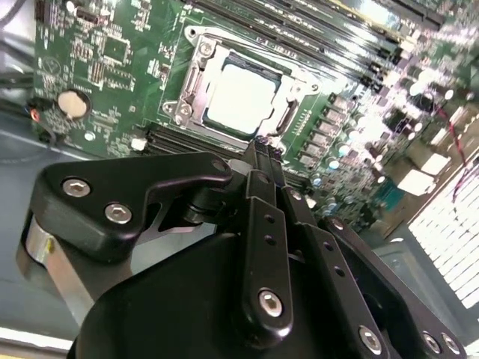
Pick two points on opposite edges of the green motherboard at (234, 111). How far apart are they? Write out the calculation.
True size ≈ 28.5 cm
Endpoints: (44, 111), (434, 111)
Size in the image = 434 - 44 = 390 px
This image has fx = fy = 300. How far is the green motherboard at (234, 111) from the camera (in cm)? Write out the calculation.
Distance from the camera = focal length · true size / size in the image = 300 · 28.5 / 390 = 21.9 cm
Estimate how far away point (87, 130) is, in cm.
23.4
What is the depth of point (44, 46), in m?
0.20
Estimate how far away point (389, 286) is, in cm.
9.2
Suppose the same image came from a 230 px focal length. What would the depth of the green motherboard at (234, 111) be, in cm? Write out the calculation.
Distance from the camera = focal length · true size / size in the image = 230 · 28.5 / 390 = 16.8 cm
